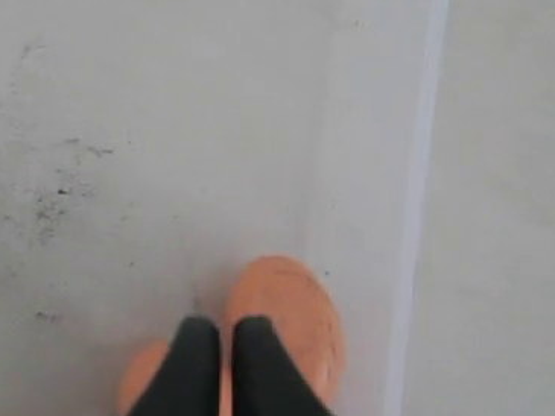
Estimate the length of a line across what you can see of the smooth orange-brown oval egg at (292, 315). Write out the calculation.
True size ≈ 4.6 cm
Edge pixels: (241, 274), (344, 357)
Apparent size = √((344 - 241)² + (357 - 274)²) = 132 px
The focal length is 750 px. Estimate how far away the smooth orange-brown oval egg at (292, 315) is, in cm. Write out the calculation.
Distance = focal length · true size / apparent size = 750 · 4.6 / 132 = 26.1 cm
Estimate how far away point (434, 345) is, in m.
0.313
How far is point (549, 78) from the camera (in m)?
0.355
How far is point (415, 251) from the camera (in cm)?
31.8
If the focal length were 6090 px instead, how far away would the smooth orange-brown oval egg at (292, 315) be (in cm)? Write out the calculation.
Distance = focal length · true size / apparent size = 6090 · 4.6 / 132 = 212.2 cm
